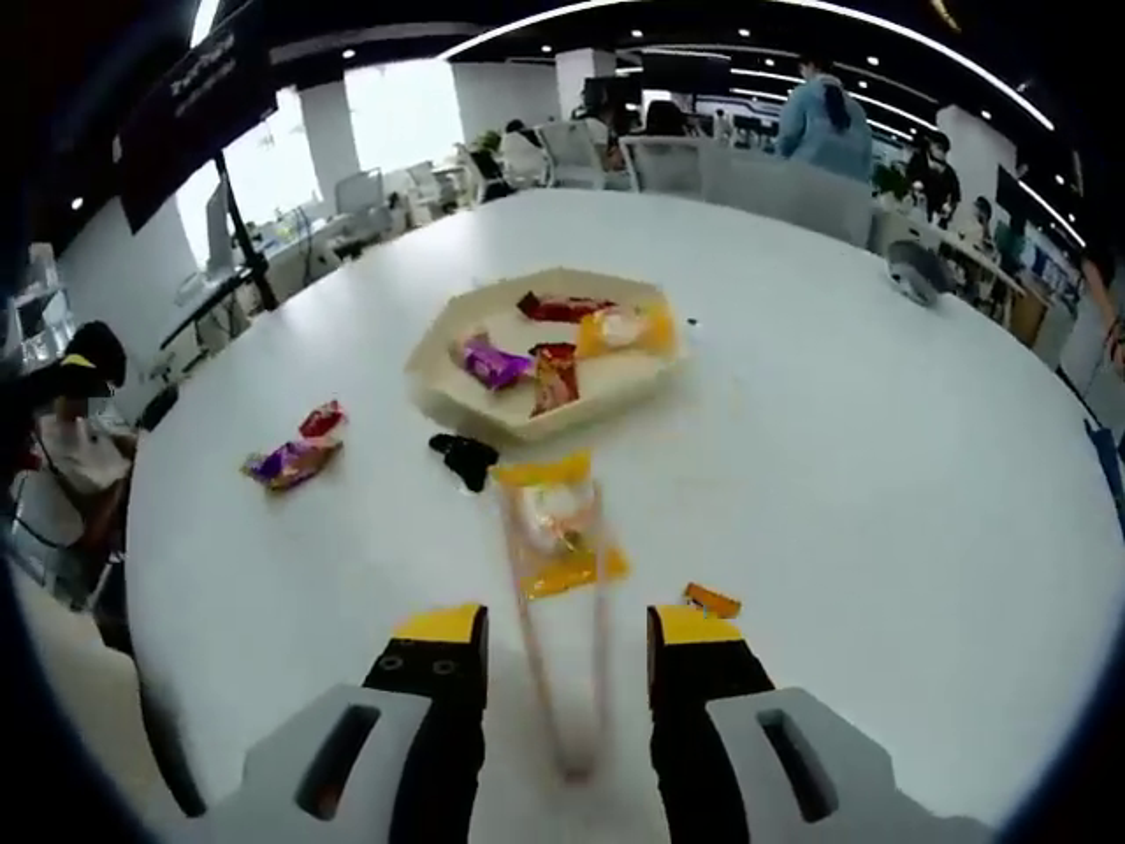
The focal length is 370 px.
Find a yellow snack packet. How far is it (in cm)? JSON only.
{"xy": [616, 329], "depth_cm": 26.8}
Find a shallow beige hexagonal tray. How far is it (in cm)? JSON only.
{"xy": [470, 308], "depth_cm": 32.2}
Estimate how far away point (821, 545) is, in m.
0.158
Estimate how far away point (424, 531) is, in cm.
18.9
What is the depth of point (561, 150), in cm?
173.7
